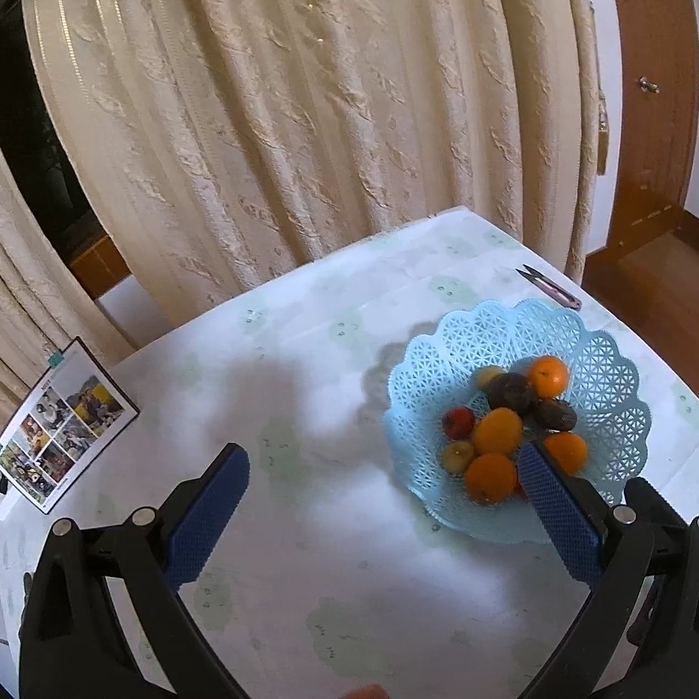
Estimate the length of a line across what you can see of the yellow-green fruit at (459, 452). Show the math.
Real span ≈ 2.7 cm
Opposite edges: (447, 470), (467, 441)
Span in pixels = √((467 − 447)² + (470 − 441)²) = 35 px
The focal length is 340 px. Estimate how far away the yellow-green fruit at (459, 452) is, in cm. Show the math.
Distance = focal length × real span ÷ span in pixels = 340 × 2.7 ÷ 35 = 26.2 cm
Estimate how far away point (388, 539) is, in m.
0.239
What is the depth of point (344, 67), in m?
0.412
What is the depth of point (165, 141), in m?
0.385
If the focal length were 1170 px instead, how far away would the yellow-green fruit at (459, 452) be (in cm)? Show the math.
Distance = focal length × real span ÷ span in pixels = 1170 × 2.7 ÷ 35 = 90.3 cm
